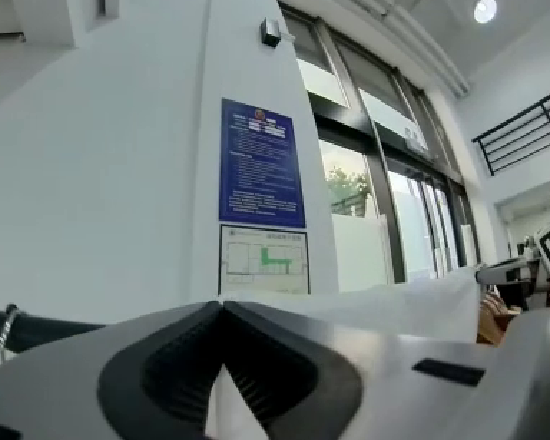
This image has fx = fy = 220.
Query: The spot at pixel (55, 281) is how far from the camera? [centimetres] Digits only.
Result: 33.4
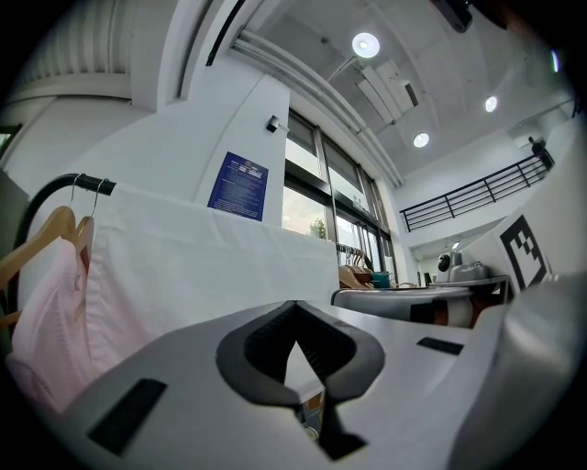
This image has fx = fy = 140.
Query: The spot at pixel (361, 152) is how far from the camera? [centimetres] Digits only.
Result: 334.7
